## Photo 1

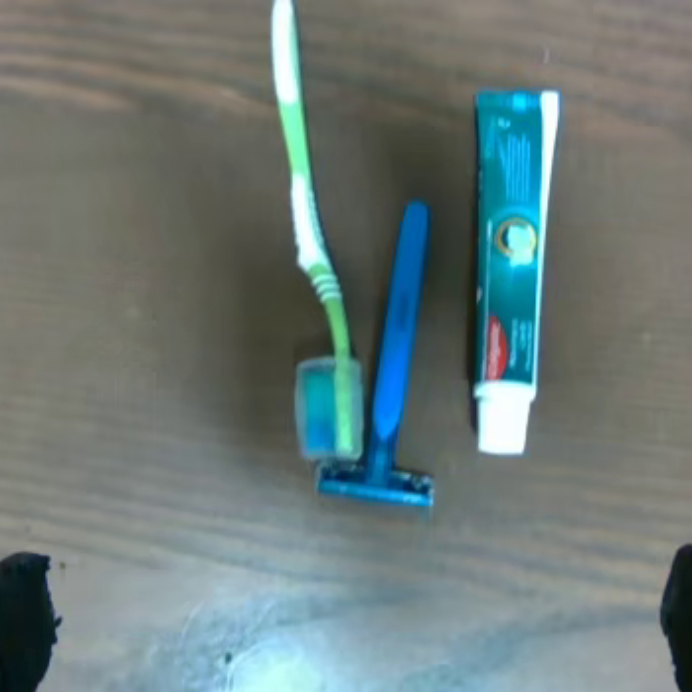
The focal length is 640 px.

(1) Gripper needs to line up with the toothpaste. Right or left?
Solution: right
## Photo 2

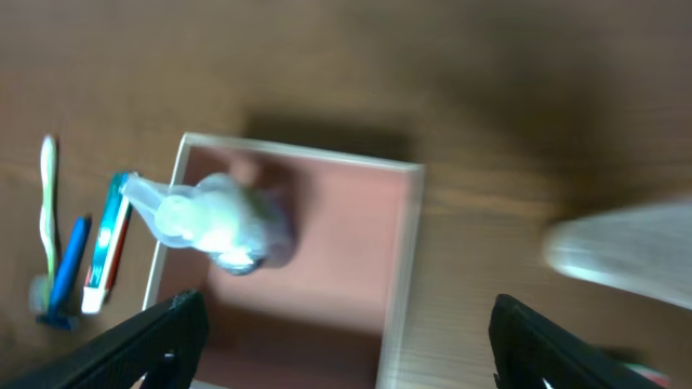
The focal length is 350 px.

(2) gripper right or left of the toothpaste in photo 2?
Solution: right
